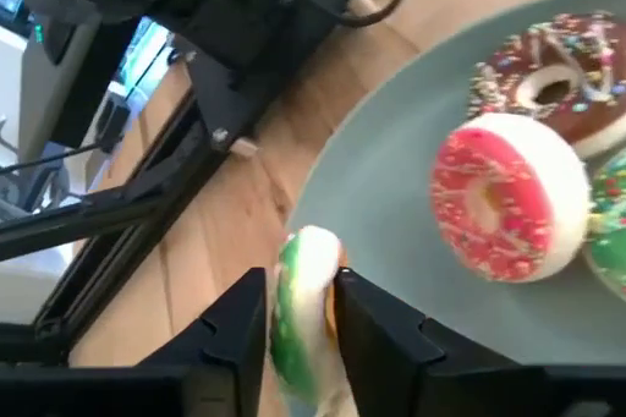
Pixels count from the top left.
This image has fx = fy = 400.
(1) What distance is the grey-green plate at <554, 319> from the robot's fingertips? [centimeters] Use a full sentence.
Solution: Distance from the claw tips to the grey-green plate at <554, 319> is estimated at 7.6 cm.
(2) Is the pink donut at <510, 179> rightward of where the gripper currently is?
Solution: Yes.
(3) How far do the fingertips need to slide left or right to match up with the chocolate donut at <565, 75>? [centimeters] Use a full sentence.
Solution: For the fingers to line up with the chocolate donut at <565, 75>, the hand should shift 7.9 cm right.
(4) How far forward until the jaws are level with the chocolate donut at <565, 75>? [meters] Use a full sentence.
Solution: The forward offset of the chocolate donut at <565, 75> from the gripper's fingertips along the gripper's axis is 0.028 m.
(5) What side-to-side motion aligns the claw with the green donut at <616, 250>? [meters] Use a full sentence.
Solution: Laterally, the green donut at <616, 250> lies away from the gripper tips by 0.076 m right.
